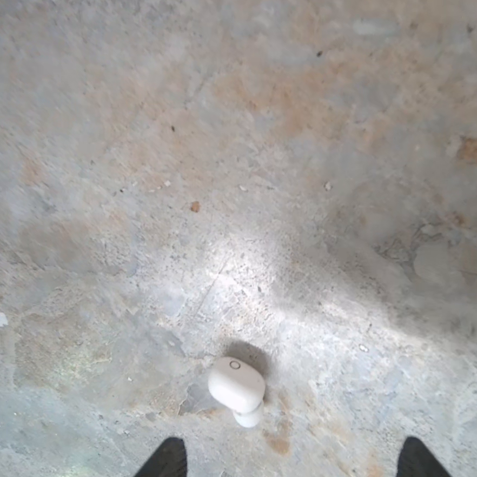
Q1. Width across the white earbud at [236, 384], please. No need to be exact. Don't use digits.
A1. two centimetres

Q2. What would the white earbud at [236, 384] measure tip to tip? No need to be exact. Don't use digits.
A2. three centimetres

